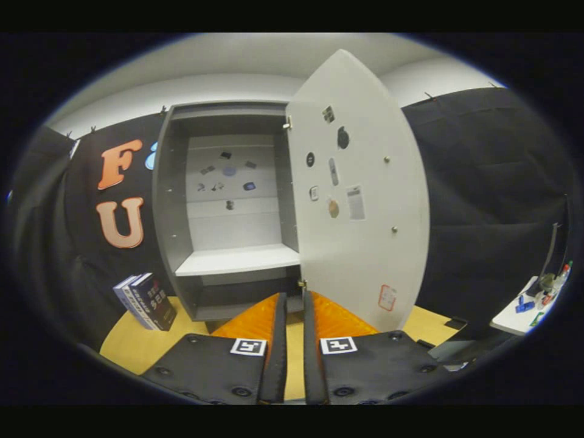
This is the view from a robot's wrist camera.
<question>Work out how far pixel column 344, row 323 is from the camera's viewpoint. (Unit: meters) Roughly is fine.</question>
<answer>around 0.09 m</answer>
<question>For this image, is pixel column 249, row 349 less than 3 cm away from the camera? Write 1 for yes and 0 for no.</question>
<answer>0</answer>
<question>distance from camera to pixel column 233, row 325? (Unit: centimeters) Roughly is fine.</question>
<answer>around 9 cm</answer>
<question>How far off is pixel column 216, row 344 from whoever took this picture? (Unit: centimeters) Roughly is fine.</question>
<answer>around 7 cm</answer>
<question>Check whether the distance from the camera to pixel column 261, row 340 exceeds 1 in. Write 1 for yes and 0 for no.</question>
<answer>1</answer>
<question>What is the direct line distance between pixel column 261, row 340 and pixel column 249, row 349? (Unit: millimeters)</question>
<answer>around 10 mm</answer>
